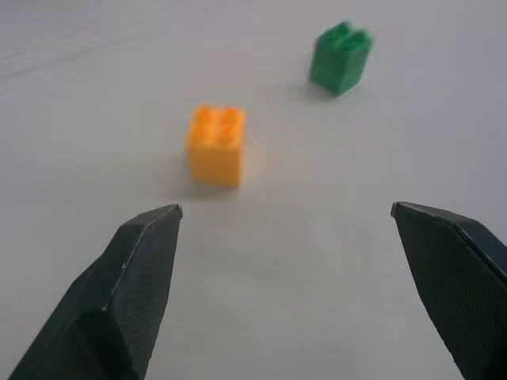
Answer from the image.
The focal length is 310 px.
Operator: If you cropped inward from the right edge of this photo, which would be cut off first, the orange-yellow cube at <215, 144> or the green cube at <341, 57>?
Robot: the green cube
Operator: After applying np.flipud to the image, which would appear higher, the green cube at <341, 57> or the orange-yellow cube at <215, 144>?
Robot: the orange-yellow cube
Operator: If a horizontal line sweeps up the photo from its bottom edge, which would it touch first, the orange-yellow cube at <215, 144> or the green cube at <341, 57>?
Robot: the orange-yellow cube
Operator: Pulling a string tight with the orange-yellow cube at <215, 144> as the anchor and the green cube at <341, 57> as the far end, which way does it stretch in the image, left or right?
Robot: right
